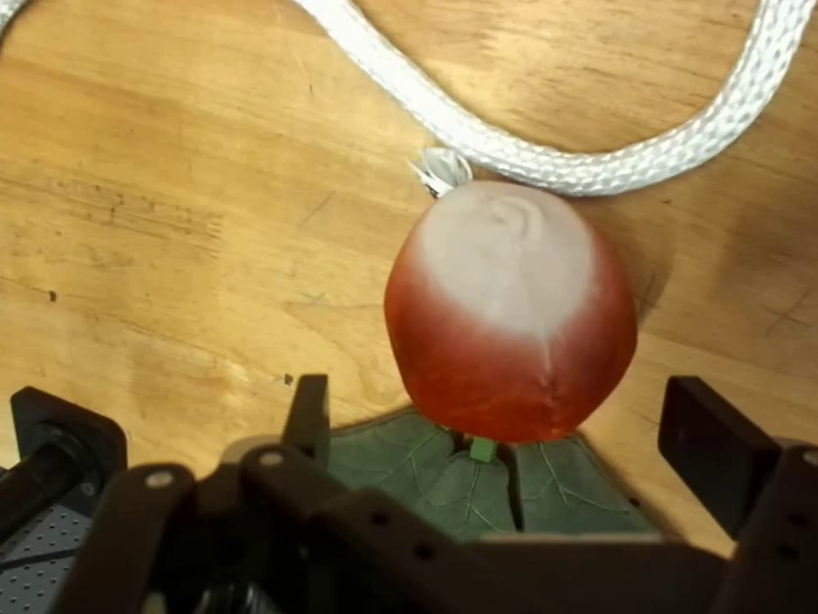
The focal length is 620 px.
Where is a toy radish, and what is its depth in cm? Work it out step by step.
Location: (510, 311)
Edges: (392, 266), (628, 367)
Apparent size = sqrt((628 - 392)**2 + (367 - 266)**2) = 257 px
Actual size ~ 7.5 cm
Distance from the camera = focal length * actual size / apparent size = 620 * 7.5 / 257 = 18.1 cm
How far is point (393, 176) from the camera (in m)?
0.23
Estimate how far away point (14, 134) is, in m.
0.29
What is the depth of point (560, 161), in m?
0.20
